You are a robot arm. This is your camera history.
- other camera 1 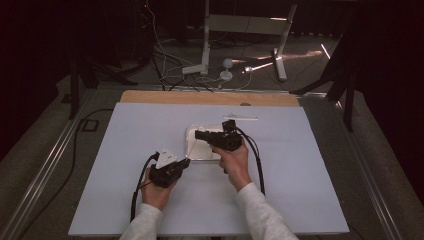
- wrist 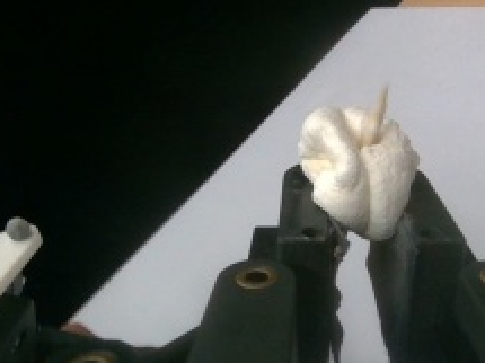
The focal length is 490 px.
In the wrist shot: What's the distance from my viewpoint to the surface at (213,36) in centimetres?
roughly 76.5 centimetres
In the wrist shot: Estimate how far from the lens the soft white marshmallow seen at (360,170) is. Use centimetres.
roughly 8.7 centimetres
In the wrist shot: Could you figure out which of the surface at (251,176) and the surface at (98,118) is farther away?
the surface at (98,118)
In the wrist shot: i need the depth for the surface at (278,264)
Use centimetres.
roughly 7.4 centimetres
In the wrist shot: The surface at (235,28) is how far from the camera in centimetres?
roughly 77.5 centimetres
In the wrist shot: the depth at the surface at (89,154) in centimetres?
roughly 76.6 centimetres
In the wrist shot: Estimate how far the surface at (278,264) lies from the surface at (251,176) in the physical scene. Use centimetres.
roughly 36.1 centimetres
